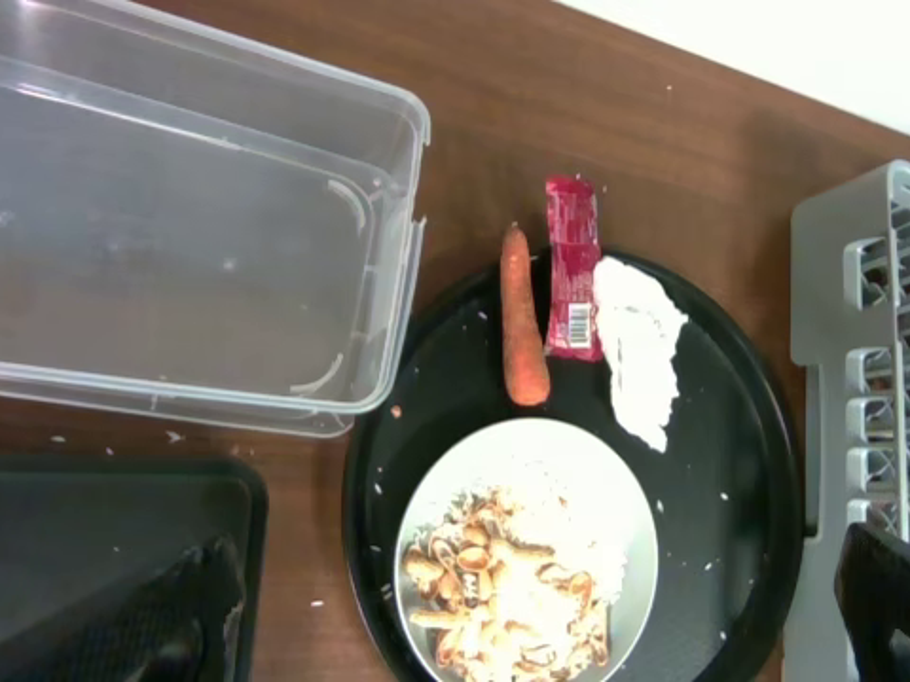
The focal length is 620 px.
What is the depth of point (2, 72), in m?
0.361
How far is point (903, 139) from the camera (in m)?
0.701
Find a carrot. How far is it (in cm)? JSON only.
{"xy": [526, 341], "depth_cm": 42.6}
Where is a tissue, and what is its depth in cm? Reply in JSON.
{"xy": [641, 351], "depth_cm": 47.7}
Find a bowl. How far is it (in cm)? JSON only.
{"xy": [527, 557], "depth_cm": 40.5}
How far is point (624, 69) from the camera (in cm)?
55.8
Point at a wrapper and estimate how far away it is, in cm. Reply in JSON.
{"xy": [571, 268], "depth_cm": 44.8}
